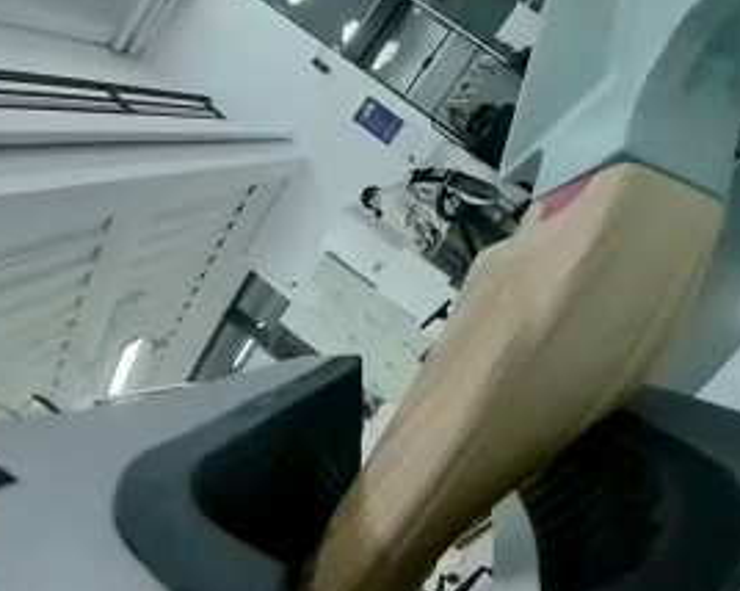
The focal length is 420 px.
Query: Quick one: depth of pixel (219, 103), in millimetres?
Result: 4302 millimetres
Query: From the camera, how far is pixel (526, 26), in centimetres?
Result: 332.2 centimetres
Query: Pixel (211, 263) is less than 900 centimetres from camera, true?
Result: yes
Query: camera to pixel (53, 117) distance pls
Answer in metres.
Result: 1.805 metres
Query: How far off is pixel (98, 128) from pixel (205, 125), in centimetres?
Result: 110.3 centimetres
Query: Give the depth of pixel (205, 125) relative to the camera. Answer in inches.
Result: 118.4 inches
